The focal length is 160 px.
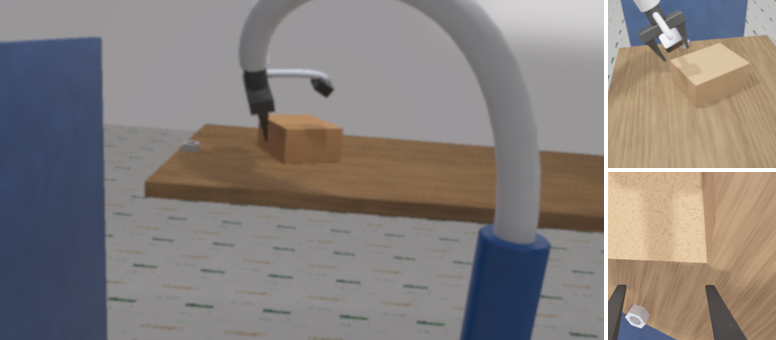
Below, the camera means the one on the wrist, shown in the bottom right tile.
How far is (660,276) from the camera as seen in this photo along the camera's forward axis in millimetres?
204

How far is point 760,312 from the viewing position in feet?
0.659

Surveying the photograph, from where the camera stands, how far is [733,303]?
203mm

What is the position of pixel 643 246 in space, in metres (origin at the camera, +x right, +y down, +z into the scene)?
(-0.031, -0.006, 0.095)

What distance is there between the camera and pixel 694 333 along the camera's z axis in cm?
25.3

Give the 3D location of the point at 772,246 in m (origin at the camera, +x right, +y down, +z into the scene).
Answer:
(0.070, -0.009, 0.156)

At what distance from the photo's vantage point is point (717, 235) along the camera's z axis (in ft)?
0.521

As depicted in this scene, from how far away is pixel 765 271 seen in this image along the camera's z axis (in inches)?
6.73

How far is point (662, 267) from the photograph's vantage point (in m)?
0.195

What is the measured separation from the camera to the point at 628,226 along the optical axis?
89 mm

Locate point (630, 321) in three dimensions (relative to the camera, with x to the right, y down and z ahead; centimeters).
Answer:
(-10.2, 10.9, 24.9)

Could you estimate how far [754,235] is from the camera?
153 millimetres
